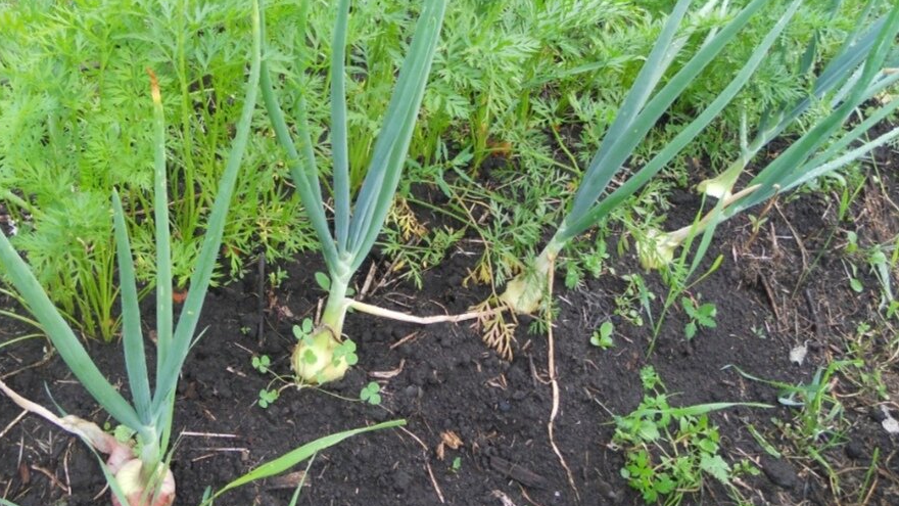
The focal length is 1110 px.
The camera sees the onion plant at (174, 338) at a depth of 86.0 centimeters.
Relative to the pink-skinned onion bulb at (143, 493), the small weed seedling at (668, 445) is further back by 18.0 centimeters.
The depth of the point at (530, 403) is 114.3 centimeters.
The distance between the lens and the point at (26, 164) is 92.9 centimeters.
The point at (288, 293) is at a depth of 118.9 centimeters.
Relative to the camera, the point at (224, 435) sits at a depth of 105.1 centimeters.
